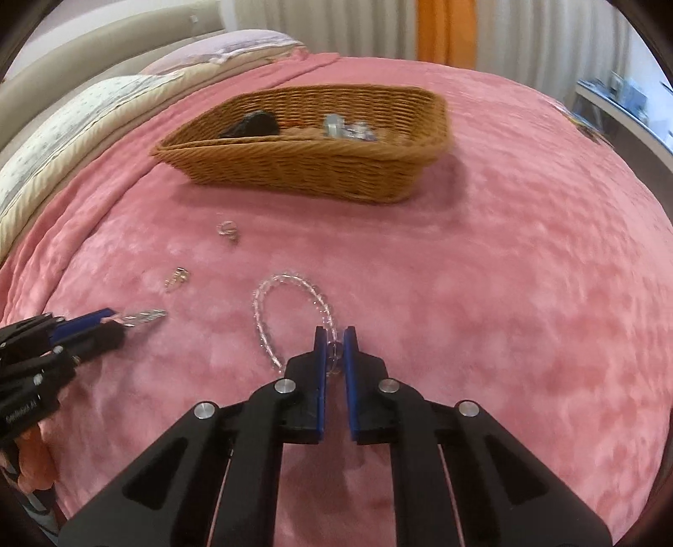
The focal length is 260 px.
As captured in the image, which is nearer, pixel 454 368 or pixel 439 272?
pixel 454 368

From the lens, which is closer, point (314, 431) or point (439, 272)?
point (314, 431)

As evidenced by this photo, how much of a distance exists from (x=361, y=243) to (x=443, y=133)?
95 millimetres

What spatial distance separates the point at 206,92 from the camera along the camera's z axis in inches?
21.08

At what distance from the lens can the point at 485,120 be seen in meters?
0.320

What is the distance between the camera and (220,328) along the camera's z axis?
138 mm

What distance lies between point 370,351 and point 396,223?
96 millimetres

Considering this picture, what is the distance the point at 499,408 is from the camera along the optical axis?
9.7 centimetres

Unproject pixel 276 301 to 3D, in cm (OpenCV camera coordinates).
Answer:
(-3.4, 1.6, 14.7)

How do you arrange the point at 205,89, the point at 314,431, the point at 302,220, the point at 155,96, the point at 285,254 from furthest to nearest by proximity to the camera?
the point at 205,89 → the point at 155,96 → the point at 302,220 → the point at 285,254 → the point at 314,431

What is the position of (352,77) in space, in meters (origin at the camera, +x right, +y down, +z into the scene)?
(0.046, -0.539, 0.562)

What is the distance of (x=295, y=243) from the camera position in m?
0.176

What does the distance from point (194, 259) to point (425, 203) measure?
184 mm

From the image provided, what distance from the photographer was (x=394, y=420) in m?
0.069

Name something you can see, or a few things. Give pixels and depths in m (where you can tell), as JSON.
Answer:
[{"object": "clear bead bracelet", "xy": [290, 280]}, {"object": "wicker basket", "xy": [303, 168], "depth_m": 0.179}]

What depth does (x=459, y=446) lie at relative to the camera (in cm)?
5.6

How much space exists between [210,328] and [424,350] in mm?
119

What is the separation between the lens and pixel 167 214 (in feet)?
0.717
